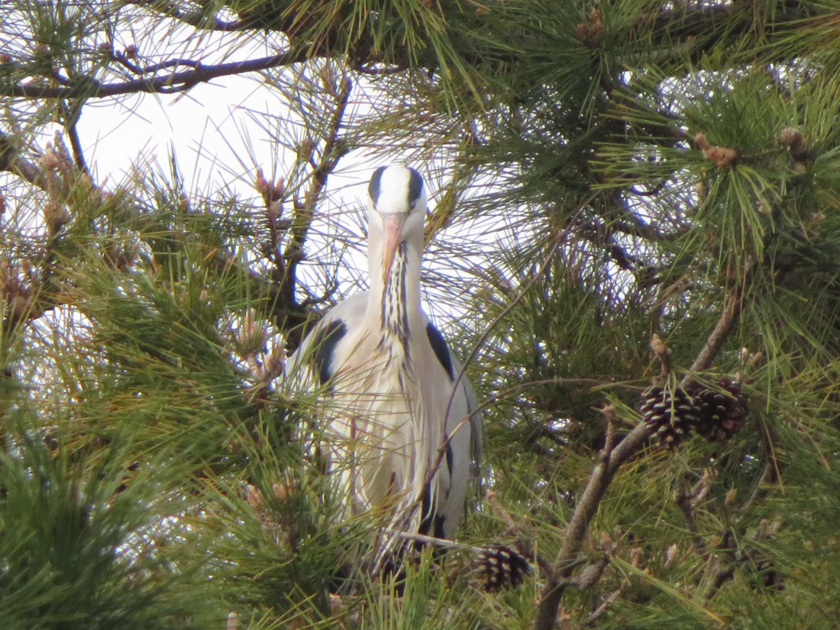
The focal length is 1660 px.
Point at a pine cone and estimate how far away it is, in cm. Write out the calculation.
Pixel: (669, 414)
Opposite edges: (648, 388), (688, 437)
Span in the image = √((688 - 648)² + (437 - 388)²) = 63 px
Real span ≈ 5.3 cm
Depth = focal length · real span / span in the image = 1660 · 5.3 / 63 = 139.7 cm
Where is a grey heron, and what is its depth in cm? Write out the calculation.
Pixel: (394, 378)
Opposite edges: (374, 171), (412, 532)
Span in the image = √((412 - 374)² + (532 - 171)²) = 363 px
Real span ≈ 42.6 cm
Depth = focal length · real span / span in the image = 1660 · 42.6 / 363 = 194.8 cm
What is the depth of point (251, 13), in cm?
168.8
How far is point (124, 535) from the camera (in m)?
1.118
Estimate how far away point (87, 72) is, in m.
1.724
